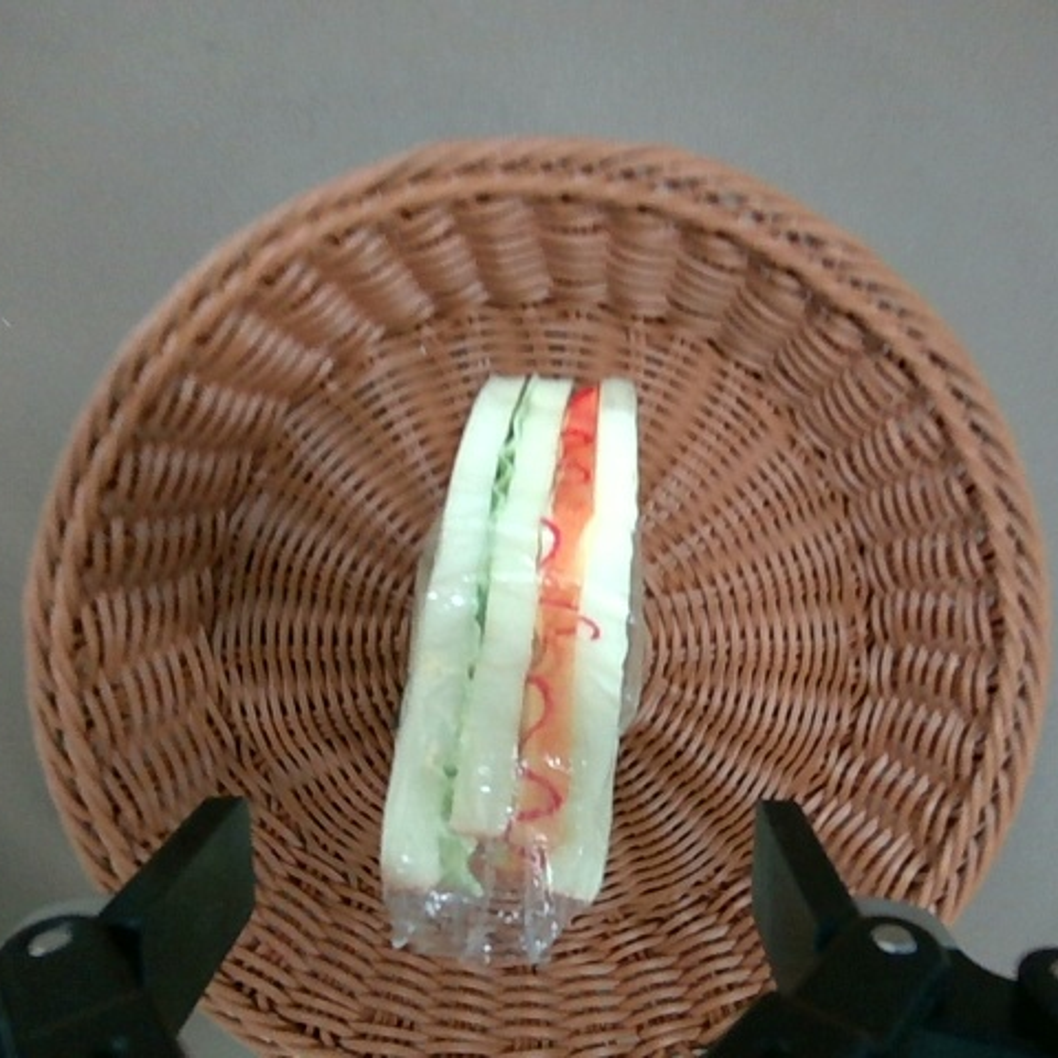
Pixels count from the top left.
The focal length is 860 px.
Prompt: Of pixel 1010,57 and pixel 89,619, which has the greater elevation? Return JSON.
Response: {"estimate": "pixel 89,619"}

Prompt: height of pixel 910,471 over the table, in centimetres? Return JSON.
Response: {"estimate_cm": 3.8}

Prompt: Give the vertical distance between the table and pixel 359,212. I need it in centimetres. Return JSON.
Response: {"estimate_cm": 5.7}

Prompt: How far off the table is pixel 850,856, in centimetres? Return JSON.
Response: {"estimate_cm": 3.4}

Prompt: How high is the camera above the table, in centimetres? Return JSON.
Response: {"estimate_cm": 29.2}

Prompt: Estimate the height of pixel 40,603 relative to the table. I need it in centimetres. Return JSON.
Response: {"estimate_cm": 5.3}

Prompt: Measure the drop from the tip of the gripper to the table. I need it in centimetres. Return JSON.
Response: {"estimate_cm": 13.6}

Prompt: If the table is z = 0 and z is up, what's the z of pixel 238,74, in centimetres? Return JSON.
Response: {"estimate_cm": 0.0}

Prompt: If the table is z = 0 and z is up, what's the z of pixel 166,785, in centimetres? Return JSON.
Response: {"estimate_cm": 3.5}

